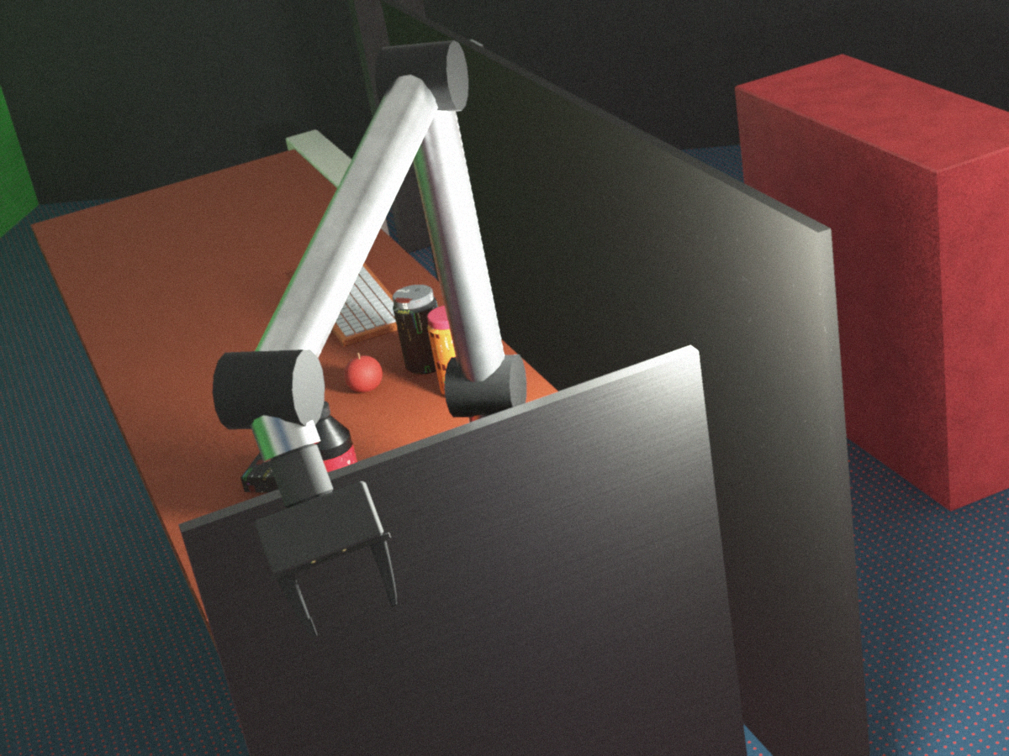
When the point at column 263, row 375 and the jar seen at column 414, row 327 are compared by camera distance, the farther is the jar seen at column 414, row 327.
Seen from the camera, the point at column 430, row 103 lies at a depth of 1.87 metres.
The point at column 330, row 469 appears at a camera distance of 2.20 metres.
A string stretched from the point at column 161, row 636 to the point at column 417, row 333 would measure 1.38 metres.
